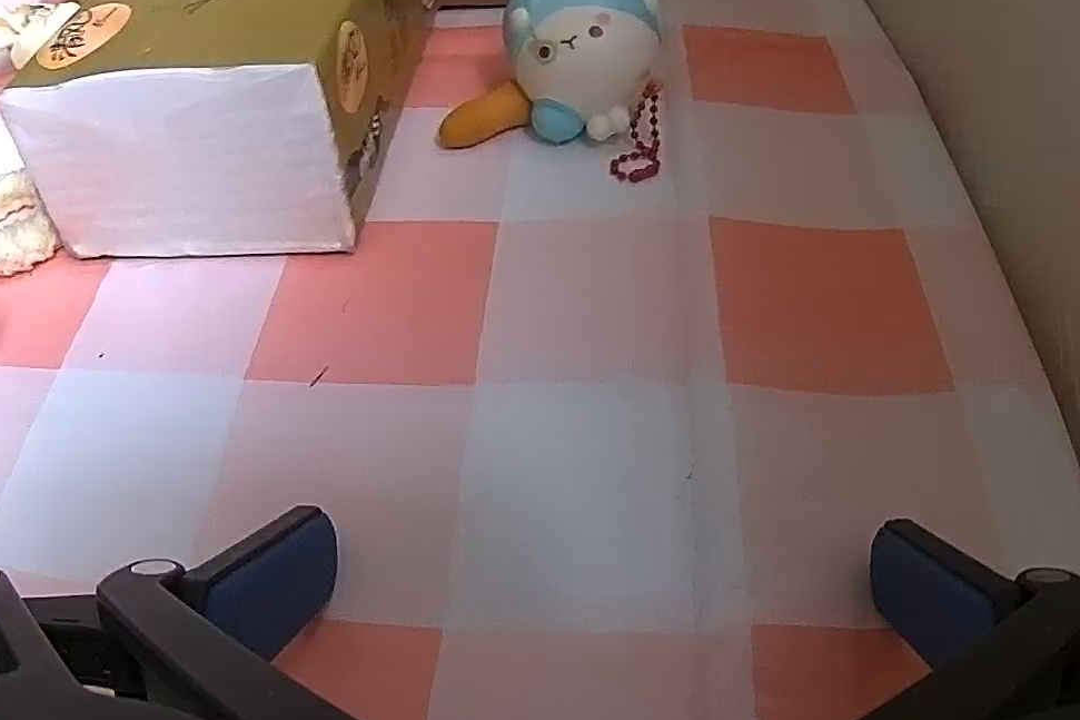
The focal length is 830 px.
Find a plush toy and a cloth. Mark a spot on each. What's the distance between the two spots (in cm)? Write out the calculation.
Plush toy: pixel (582, 31), depth ≈ 21.9 cm
Cloth: pixel (607, 439), depth ≈ 17.1 cm
Difference across the image ≈ 10.5 cm
Depth difference = 21.9 - 17.1 = 4.8 cm
Straight-line distance = √(difference across the image² + depth difference²) = √(10.5² + 4.8²) = 11.5 cm
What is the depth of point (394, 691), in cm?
13.2
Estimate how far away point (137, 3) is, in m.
0.187
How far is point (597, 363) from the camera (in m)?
0.185
